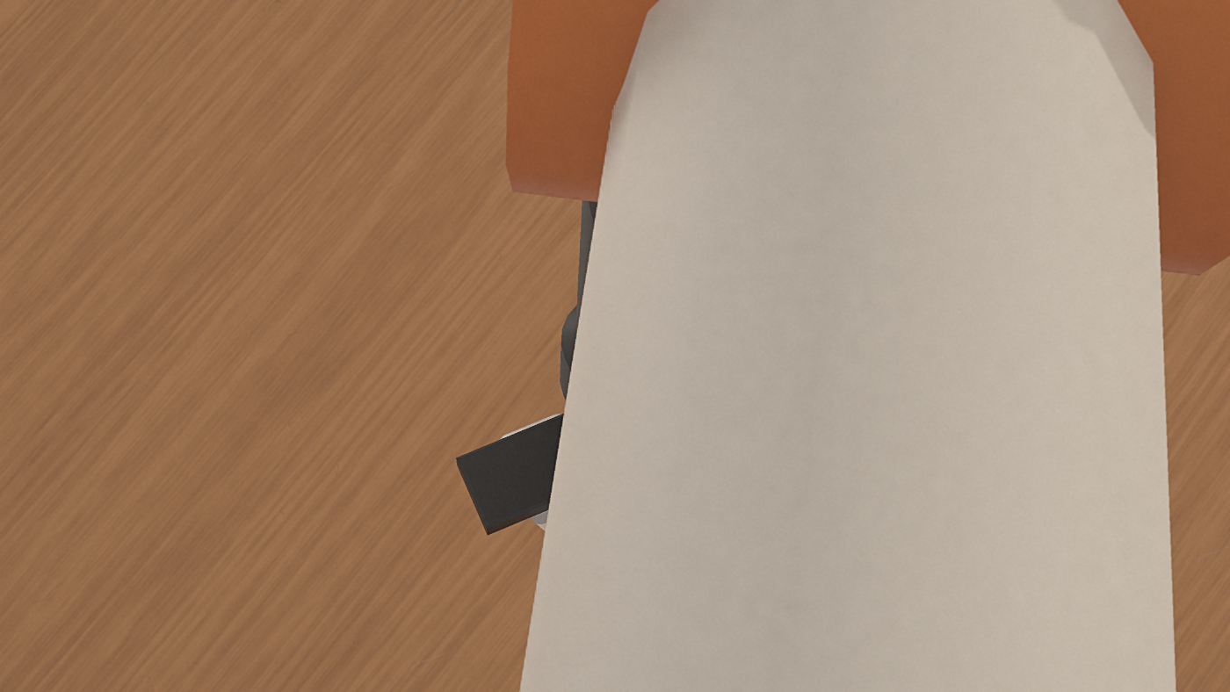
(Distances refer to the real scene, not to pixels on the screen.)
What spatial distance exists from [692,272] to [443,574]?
134.4 centimetres

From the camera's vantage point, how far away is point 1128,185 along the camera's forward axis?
219mm

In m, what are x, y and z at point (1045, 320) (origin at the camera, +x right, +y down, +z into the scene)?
(0.035, -0.002, 0.200)

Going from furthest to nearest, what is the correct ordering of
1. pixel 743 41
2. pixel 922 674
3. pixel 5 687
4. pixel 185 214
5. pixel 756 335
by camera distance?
pixel 185 214 > pixel 5 687 > pixel 743 41 > pixel 756 335 > pixel 922 674

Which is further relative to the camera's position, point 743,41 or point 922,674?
point 743,41

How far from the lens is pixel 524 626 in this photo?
1.525 meters

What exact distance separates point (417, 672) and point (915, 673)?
4.457ft

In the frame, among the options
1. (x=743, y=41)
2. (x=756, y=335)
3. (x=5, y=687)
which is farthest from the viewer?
(x=5, y=687)

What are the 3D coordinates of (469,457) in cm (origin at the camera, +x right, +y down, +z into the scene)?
(-2.5, 1.9, 42.4)

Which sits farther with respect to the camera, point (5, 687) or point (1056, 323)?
point (5, 687)

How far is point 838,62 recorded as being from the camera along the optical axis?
214 mm

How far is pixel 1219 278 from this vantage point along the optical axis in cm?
161.6

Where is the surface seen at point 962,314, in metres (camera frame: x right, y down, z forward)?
(0.028, -0.002, 0.196)

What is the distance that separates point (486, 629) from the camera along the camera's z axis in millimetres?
1524

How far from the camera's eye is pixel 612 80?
0.242 m

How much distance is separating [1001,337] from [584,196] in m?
0.081

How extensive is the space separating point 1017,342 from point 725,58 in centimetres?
4.1

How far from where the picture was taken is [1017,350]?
7.72 inches

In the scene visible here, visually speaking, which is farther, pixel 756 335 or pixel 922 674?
pixel 756 335

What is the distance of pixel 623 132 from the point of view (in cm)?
23.2

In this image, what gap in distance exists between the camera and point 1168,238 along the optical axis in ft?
0.829

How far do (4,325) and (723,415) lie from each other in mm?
1449
